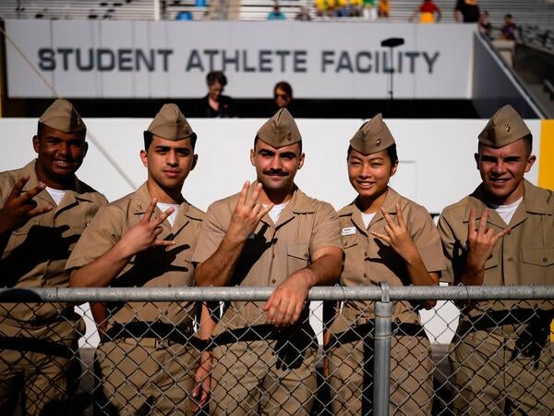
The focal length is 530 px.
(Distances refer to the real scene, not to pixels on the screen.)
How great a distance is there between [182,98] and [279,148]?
10022 mm

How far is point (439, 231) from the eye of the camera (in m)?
3.03

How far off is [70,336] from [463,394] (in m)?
2.19

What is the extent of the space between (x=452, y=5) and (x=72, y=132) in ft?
46.5

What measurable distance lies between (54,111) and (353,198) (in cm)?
300

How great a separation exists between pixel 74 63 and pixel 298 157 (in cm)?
1032

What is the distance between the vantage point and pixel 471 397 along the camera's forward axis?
2.84m

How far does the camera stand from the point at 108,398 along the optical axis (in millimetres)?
2705

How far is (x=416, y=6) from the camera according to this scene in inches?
572

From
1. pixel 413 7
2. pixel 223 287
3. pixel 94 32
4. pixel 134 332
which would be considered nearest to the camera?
pixel 223 287

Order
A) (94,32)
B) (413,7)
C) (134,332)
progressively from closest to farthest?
(134,332) → (94,32) → (413,7)

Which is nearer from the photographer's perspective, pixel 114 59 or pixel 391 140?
pixel 391 140

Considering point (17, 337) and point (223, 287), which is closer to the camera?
point (223, 287)

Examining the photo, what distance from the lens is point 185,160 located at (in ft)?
9.63

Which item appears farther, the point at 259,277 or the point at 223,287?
the point at 259,277

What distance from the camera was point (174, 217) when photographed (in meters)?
2.96

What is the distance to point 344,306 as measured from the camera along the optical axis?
9.72 feet

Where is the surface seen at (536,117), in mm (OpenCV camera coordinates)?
(4927, -1706, 10062)

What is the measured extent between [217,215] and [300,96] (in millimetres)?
9848

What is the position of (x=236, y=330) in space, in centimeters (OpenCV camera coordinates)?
(-20, 62, 269)

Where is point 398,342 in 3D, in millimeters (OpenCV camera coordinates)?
(649, 718, 2836)

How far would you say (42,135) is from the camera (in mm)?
2986

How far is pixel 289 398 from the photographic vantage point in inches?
105
